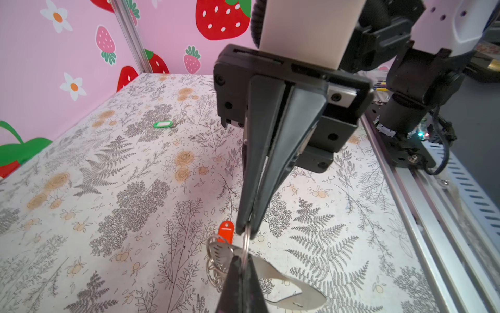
Give the lateral move that would center the gripper on the green key at (163, 124). Answer in inches. Round it. Write numbers in words.

Eight inches to the left

find the forward offset of the green key at (163, 124) from the fingertips along the tool axis
Answer in inches. Round it. Write numbers in words.

Fifteen inches

